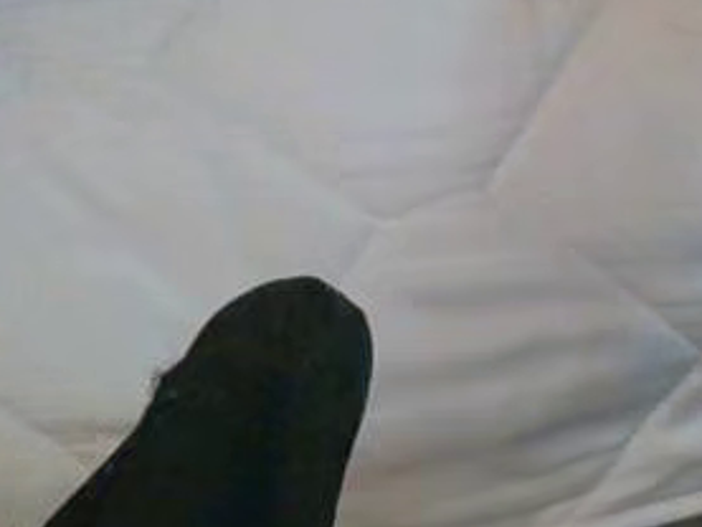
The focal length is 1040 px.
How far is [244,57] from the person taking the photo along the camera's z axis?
12.47 inches

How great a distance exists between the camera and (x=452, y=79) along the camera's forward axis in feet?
1.007

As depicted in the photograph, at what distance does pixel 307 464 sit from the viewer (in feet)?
0.272

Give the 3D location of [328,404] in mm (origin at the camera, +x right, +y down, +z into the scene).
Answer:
(-2, 12, 91)

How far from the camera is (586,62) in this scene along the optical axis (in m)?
0.305

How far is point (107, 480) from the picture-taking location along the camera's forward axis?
7.4cm

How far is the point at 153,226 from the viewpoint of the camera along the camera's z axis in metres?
0.301

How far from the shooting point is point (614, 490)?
0.316 m

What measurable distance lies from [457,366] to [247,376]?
215 mm

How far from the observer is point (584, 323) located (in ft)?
0.969

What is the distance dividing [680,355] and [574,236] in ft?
0.165

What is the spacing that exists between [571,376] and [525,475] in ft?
0.112

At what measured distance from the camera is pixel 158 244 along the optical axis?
300 millimetres

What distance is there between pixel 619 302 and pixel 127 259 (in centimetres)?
14.0

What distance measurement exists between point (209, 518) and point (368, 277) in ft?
0.746

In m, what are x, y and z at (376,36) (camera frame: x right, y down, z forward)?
(0.008, -0.068, 0.315)

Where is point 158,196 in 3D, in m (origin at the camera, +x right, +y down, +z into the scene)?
(-0.053, -0.019, 0.304)

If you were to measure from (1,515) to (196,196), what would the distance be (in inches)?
3.93
